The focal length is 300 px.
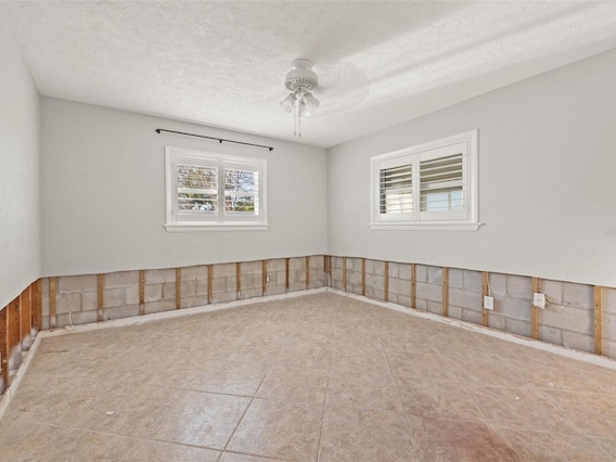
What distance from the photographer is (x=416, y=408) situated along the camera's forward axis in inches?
79.0

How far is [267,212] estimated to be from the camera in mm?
4933

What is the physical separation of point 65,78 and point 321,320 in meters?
3.90

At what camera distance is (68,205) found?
3.38m

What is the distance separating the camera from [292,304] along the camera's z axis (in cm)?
474

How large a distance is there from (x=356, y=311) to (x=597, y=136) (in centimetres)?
317

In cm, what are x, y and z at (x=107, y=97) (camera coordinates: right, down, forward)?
(-230, -153, 333)

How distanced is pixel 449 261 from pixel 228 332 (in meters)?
2.87

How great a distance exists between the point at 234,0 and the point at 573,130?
3116 millimetres

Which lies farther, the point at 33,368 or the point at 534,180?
the point at 534,180

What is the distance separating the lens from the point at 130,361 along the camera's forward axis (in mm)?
2662

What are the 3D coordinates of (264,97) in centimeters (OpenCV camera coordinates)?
(-51, -154, 340)

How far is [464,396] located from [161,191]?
13.1 feet

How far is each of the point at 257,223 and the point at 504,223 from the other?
131 inches

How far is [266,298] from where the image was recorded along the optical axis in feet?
16.0

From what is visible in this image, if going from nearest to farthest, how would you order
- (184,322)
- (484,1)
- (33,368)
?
(484,1)
(33,368)
(184,322)

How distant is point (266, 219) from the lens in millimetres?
4928

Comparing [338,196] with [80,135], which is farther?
[338,196]

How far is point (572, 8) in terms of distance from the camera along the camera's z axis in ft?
6.95

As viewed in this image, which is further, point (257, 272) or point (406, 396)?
point (257, 272)

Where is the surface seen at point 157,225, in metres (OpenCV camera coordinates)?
(-2.04, -0.08, 3.96)

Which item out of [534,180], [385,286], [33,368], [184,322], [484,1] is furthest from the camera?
[385,286]

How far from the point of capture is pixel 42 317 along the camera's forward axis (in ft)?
10.7
